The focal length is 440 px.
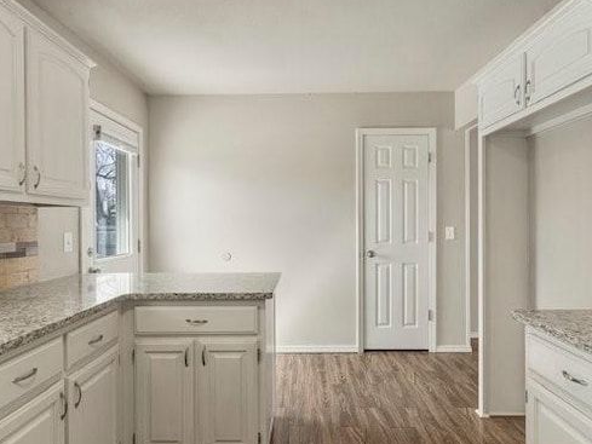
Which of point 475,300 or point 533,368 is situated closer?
point 533,368

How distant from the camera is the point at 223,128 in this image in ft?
13.6

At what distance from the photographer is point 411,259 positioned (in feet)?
13.3

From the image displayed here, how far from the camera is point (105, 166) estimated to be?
10.9ft

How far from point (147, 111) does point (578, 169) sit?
349cm

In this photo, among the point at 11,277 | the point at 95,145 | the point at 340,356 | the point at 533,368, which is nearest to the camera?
the point at 533,368

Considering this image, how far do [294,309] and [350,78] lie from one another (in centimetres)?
213

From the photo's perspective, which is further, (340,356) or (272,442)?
(340,356)

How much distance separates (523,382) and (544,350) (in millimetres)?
1402

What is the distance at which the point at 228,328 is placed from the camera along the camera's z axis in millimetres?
2057

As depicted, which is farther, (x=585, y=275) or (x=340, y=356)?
(x=340, y=356)

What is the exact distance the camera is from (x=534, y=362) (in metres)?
1.63

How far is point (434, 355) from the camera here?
13.0ft

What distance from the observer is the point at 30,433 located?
4.62 feet

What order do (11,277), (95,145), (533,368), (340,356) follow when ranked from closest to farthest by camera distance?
(533,368) < (11,277) < (95,145) < (340,356)

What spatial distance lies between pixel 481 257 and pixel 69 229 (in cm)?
260

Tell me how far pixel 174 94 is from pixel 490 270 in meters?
3.13

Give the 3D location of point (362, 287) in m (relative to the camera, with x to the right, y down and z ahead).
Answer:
(0.62, 0.61, 4.05)

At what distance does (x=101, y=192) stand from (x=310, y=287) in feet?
6.48

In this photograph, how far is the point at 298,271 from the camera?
409cm

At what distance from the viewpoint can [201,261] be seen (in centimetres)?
412

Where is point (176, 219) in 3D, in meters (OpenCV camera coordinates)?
(-1.13, -0.02, 4.14)

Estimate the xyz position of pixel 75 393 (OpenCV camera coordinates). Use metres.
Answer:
(-0.84, 0.66, 1.67)
